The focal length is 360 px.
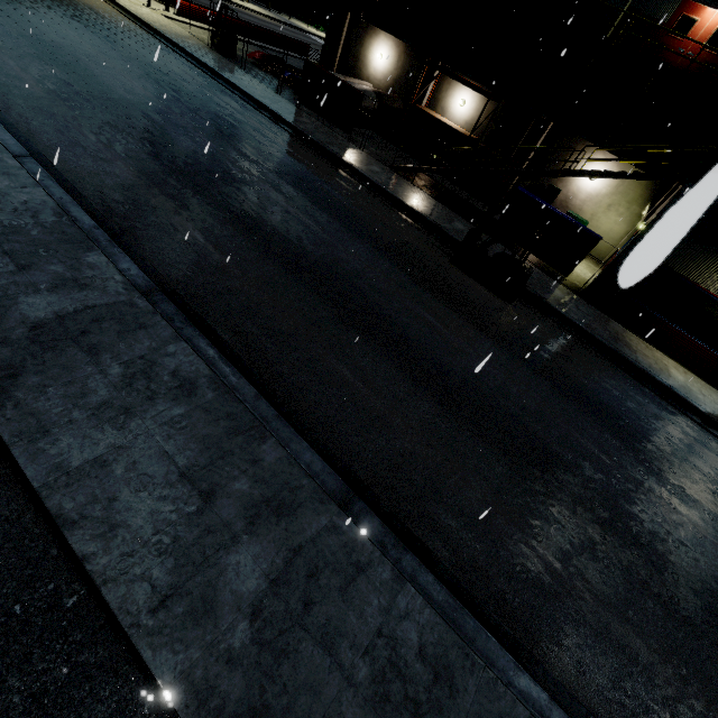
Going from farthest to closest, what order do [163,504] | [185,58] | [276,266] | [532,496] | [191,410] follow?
1. [185,58]
2. [276,266]
3. [532,496]
4. [191,410]
5. [163,504]

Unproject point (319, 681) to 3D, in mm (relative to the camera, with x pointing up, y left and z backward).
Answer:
(-3318, 410, -3693)

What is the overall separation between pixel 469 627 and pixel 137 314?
678cm

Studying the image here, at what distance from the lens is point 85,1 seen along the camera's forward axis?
64.8 ft

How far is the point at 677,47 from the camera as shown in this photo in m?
16.4

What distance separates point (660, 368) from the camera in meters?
12.9

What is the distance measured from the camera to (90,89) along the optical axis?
40.0ft

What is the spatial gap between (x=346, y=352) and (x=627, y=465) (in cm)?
732

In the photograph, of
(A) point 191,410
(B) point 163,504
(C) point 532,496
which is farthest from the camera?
(C) point 532,496

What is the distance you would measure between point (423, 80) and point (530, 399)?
23.6 meters

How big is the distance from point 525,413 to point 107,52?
21.7 m

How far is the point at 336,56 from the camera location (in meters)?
26.0

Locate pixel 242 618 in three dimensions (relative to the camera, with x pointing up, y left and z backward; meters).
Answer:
(-2.76, 1.23, -3.82)

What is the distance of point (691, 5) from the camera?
15.8m

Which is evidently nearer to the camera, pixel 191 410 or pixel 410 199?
pixel 191 410

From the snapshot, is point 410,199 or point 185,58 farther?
point 185,58

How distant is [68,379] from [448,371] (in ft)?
23.4

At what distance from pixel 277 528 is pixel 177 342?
343cm

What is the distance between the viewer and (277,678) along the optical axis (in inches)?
142

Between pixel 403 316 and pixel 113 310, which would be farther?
pixel 403 316

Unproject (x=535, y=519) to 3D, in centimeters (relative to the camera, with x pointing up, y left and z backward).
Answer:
(-291, -320, -649)

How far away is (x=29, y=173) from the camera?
24.7 feet

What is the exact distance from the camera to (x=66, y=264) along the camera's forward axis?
6250mm
